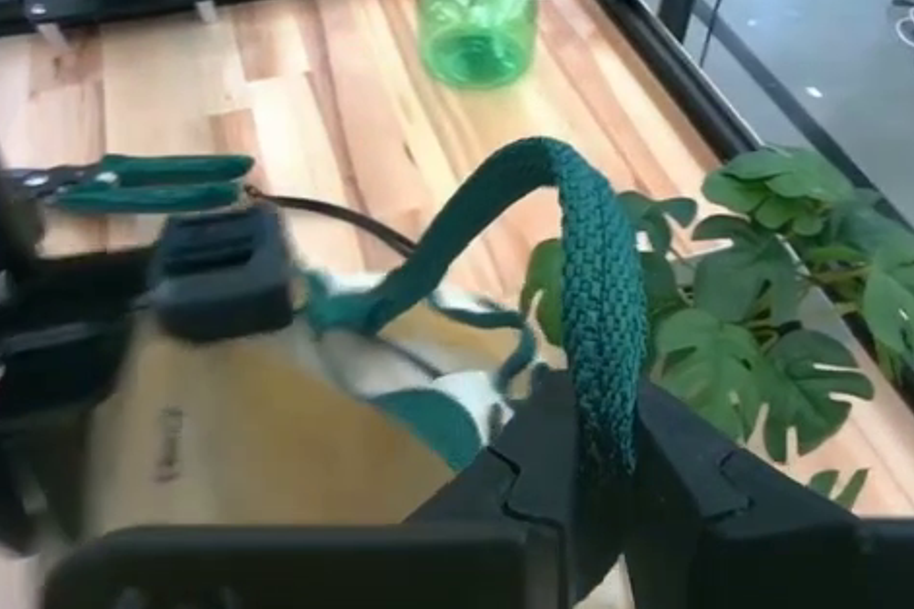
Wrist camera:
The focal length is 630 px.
<question>my fingertips and the green webbing handle at (596, 400), less than 1.1 centimetres apart? Return a boolean.</question>
<answer>false</answer>
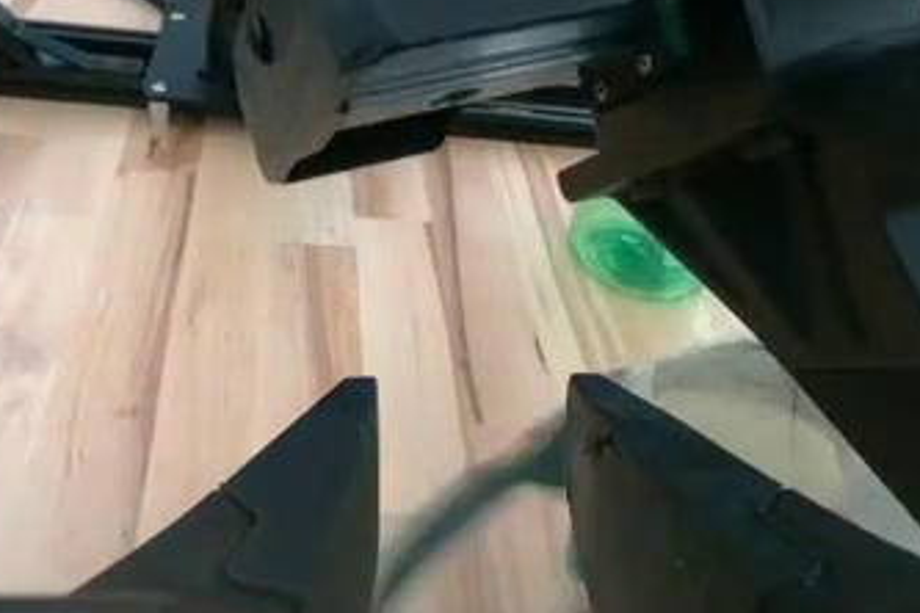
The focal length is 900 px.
<question>my fingertips and the bag at (457, 517), less than 20 centimetres apart? Return a boolean.</question>
<answer>false</answer>
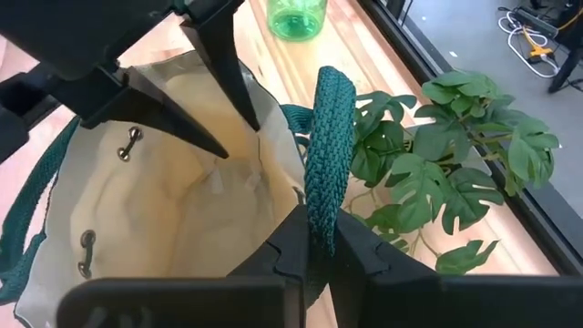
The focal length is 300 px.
<question>my fingertips and the green woven handle at (321, 197), less than 1 centimetre apart? Return a boolean.</question>
<answer>false</answer>
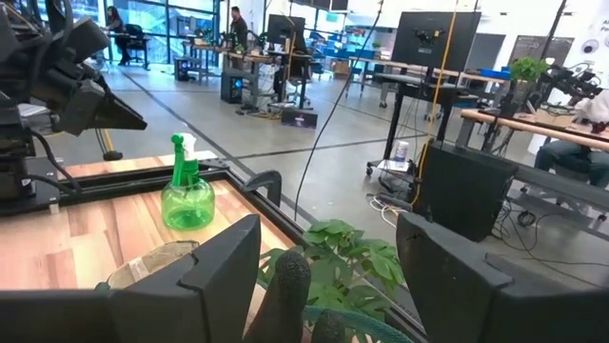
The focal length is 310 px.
<question>my fingertips and the spray bottle, less than 60 centimetres apart? Return a boolean.</question>
<answer>true</answer>
